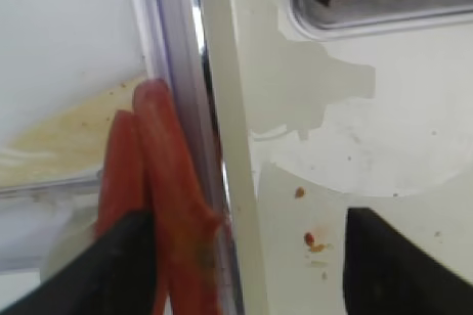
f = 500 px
(1) Is the tray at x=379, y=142 still farther away than 12 centimetres along the line the tool tip is pointing? (Y/N)
Solution: N
(2) gripper-frame offset to the upright tomato slices? A rough figure will do. Write numbers in words.
Solution: left: two centimetres, down: one centimetre and forward: two centimetres
(3) The tray, left or right of the fingertips, and how much? A rough figure will do. Write numbers in words.
Solution: right: five centimetres
